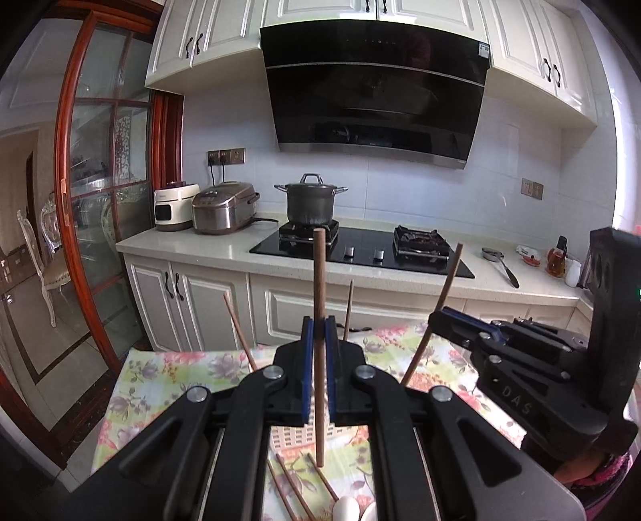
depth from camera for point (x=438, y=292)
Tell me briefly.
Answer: Maybe 688 mm.
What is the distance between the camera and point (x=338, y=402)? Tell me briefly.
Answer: Somewhere near 70 mm.
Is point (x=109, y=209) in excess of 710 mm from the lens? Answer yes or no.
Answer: yes
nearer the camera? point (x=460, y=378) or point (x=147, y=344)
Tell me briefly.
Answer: Point (x=460, y=378) is nearer.
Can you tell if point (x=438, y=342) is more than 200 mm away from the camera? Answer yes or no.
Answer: yes
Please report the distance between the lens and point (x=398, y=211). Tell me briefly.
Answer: Close to 1206 mm.
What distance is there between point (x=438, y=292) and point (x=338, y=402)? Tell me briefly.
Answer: Roughly 714 mm.
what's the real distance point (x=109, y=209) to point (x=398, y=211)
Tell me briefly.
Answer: Close to 1588 mm.
